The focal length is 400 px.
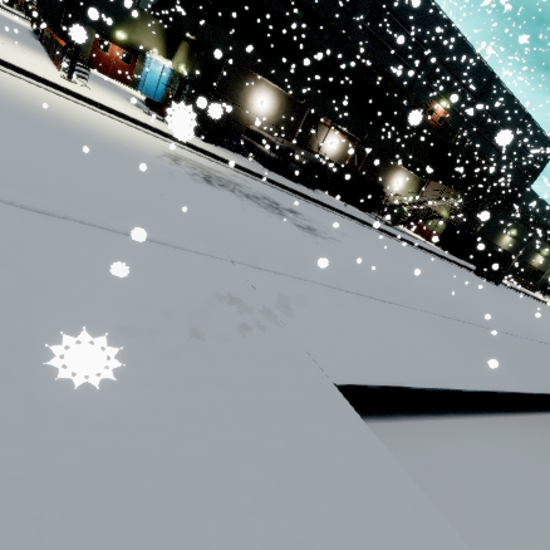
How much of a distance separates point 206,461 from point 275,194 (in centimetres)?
1540

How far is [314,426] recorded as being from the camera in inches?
117

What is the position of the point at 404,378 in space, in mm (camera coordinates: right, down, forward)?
(1542, 1242, 4639)

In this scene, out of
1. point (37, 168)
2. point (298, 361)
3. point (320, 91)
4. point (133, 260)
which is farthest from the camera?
point (320, 91)

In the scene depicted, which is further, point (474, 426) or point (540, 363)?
point (540, 363)

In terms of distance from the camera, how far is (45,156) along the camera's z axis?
694 cm

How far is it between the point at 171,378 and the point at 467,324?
8.73 metres

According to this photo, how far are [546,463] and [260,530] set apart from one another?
219 inches

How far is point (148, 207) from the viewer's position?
700 cm

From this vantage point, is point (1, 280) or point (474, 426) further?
point (474, 426)

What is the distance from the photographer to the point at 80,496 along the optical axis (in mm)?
1699

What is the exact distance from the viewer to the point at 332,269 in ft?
30.6

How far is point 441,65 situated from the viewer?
34.4 meters

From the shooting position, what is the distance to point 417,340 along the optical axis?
6.33 m

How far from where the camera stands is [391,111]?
111 ft

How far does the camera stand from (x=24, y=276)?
119 inches

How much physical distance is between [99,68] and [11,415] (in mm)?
34451

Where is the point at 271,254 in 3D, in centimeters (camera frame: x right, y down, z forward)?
(-5, -37, 803)

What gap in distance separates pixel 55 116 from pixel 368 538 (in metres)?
11.3

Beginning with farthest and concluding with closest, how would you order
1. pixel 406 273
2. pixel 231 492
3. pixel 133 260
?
pixel 406 273, pixel 133 260, pixel 231 492

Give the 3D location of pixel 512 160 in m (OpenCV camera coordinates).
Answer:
(26.15, -12.35, 45.04)

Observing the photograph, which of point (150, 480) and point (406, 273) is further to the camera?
point (406, 273)

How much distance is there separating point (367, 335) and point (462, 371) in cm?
184
